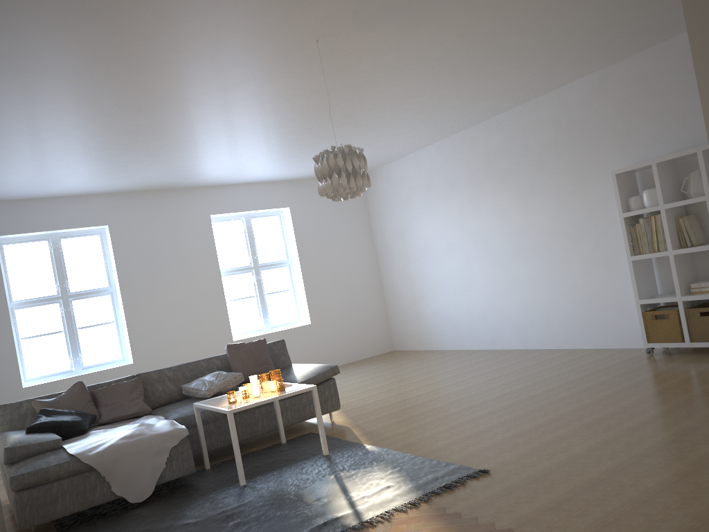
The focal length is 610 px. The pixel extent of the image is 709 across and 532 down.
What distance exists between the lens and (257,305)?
8.69m

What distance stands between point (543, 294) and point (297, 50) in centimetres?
423

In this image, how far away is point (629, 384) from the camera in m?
4.78

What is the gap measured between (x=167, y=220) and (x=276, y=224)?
66.7 inches

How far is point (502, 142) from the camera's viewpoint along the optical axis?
23.7 ft

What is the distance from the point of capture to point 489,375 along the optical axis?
6206 millimetres

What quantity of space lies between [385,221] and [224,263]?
2489 mm

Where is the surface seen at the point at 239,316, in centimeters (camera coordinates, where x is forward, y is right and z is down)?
(854, -160, 57)

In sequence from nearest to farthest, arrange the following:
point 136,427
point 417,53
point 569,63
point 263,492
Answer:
1. point 263,492
2. point 136,427
3. point 417,53
4. point 569,63

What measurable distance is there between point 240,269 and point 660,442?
6223mm

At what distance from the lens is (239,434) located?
4879 millimetres

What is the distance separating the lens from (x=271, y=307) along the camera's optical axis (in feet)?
29.0

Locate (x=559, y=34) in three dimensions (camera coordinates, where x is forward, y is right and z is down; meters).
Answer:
(4.82, 1.61, -1.89)

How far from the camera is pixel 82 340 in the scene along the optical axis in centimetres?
743

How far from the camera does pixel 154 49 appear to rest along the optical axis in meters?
3.72

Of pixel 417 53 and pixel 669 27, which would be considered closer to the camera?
pixel 417 53

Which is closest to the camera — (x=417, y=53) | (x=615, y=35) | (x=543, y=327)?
(x=417, y=53)

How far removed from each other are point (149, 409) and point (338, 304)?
14.5 ft

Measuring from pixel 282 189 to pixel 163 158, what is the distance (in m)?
2.69

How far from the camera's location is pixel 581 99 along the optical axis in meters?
6.27

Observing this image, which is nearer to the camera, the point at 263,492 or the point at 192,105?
the point at 263,492

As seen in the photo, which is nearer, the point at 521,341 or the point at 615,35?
the point at 615,35

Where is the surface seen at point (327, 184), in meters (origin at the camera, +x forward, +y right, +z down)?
(3.91, -0.17, -0.58)
